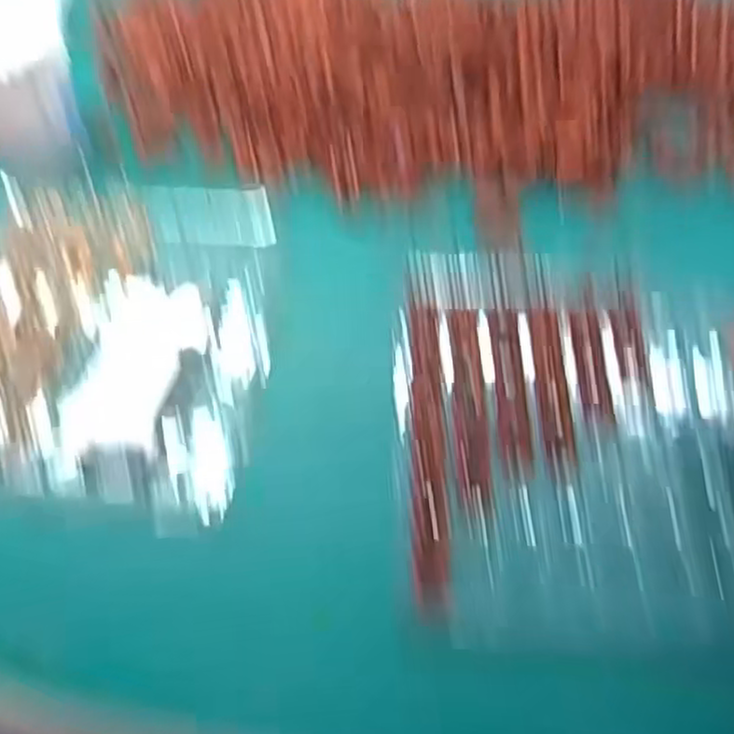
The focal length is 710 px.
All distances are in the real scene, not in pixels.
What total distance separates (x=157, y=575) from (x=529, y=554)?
0.884 feet

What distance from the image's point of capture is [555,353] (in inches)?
23.06

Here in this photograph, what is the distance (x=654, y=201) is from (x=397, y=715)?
19.29 inches

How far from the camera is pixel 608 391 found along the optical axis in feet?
1.878

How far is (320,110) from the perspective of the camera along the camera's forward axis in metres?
0.684

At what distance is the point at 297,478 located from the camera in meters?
0.567

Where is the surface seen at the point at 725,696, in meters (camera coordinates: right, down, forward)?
(0.231, 0.210, 0.488)

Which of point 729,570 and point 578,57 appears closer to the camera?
point 729,570

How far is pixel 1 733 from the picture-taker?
47.5 cm

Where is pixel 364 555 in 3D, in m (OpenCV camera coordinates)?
(-0.003, 0.142, 0.559)

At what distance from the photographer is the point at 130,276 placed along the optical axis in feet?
2.054

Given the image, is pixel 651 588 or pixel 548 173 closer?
pixel 651 588

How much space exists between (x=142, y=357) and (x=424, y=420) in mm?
237

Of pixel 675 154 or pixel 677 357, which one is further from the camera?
pixel 675 154

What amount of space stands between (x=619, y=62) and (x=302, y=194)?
14.12 inches

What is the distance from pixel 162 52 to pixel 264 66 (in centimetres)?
11.6

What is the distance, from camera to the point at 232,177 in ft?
2.313

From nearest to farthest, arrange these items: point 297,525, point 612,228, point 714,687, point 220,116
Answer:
point 714,687, point 297,525, point 612,228, point 220,116

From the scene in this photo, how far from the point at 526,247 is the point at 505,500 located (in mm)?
230

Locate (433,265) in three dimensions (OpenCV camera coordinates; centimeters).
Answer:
(5.8, -9.2, 62.6)

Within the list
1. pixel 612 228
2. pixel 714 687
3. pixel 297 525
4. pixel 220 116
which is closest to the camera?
pixel 714 687

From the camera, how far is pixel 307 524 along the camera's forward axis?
56.2cm

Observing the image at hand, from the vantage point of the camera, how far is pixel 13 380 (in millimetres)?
575
